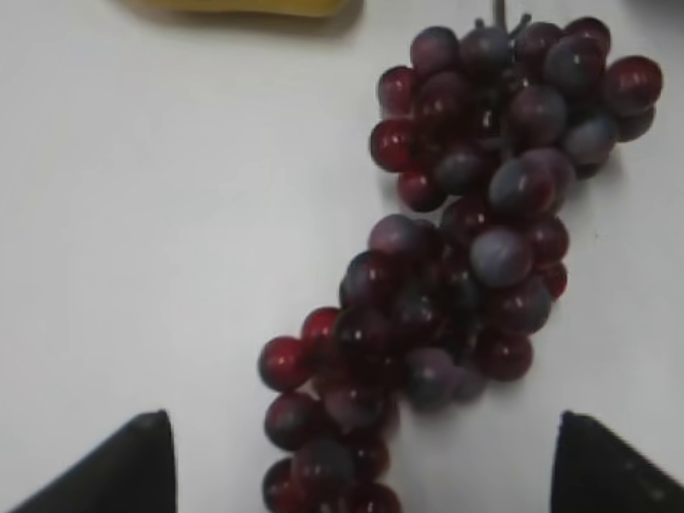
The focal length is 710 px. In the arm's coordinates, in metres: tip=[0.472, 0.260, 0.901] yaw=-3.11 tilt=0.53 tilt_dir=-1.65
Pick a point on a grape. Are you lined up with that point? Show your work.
Grape: pixel (500, 254)
Going straight down, the gripper lands at: (331, 424)
Offset right in the image ≈ 0.055 m
Offset up in the image ≈ 0.057 m
Image right, in the arm's axes = (cos(yaw), sin(yaw)) = (cos(-3.11), sin(-3.11)) = (-1.000, -0.032)
Image up, in the arm's axes = (-sin(yaw), cos(yaw)) = (0.032, -1.000)
Move = offset right · image right + offset up · image up = 0.055 · (-1.000, -0.032) + 0.057 · (0.032, -1.000) = (-0.053, -0.059) m
Goal = tip + move = (0.472, 0.260) + (-0.053, -0.059) = (0.419, 0.201) m
Length of the move = √((-0.053)² + (-0.059)²) = 0.079 m
Lined up (within 0.02 m)? 0.079 ≥ 0.02, so no
